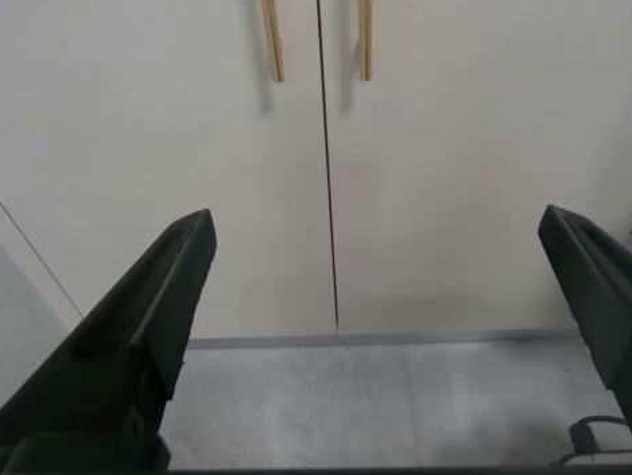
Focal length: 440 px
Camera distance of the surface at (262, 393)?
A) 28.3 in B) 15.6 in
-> A
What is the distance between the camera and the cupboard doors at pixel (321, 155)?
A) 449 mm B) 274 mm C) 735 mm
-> A
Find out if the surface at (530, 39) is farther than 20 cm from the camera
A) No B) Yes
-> B
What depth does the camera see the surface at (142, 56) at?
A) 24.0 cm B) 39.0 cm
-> B
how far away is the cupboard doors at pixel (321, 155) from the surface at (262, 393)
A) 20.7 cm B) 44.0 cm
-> B
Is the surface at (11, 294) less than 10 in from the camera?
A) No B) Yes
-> A
